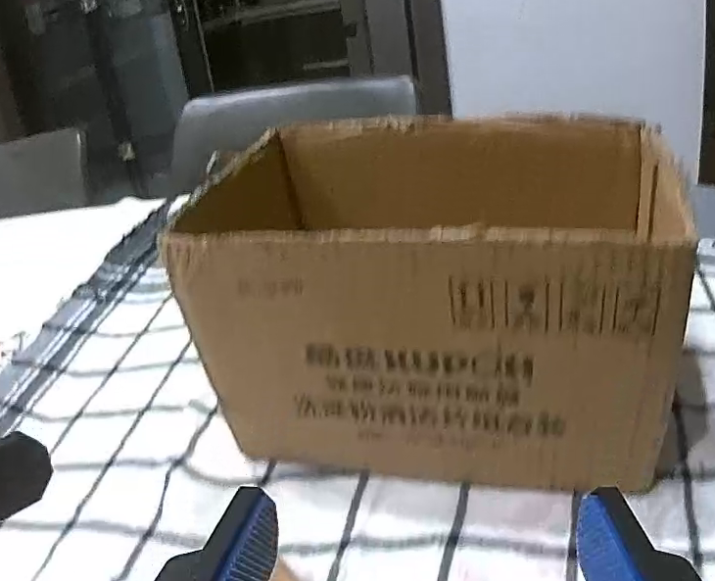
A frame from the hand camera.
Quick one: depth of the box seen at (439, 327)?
9.7 inches.
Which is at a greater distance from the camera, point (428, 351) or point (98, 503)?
Point (98, 503).
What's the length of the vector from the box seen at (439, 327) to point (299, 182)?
7.4 inches.
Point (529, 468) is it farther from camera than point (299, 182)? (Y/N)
N.
